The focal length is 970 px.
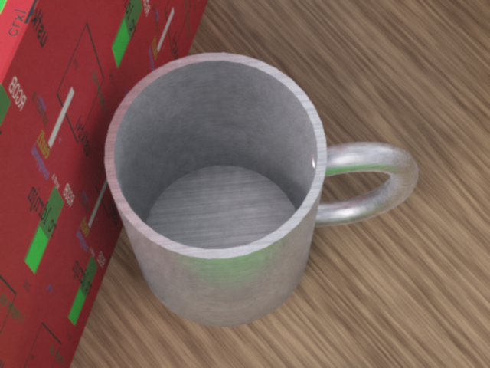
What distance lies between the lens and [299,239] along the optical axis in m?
0.33

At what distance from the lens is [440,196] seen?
41.0 cm

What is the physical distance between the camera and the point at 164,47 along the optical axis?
385 millimetres

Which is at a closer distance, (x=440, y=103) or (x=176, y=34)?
(x=176, y=34)

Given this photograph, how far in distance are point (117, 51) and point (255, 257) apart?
8.2 centimetres

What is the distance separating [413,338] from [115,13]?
0.18m

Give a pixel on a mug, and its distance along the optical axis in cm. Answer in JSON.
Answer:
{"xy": [233, 184], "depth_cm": 40.8}

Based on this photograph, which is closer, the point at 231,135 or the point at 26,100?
the point at 26,100

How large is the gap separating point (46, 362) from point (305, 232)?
105 mm

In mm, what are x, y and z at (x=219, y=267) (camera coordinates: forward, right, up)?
(309, -8, -27)

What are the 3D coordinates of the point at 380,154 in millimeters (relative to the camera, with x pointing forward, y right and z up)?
(326, 45, 10)

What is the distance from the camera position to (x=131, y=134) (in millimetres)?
333

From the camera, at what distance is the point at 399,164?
1.086 feet

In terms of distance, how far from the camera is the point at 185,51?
42.7 cm

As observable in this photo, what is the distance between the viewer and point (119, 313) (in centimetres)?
39.3

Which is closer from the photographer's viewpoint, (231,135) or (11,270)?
(11,270)

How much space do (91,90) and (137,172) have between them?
0.06m

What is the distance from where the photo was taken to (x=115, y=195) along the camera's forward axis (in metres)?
0.31
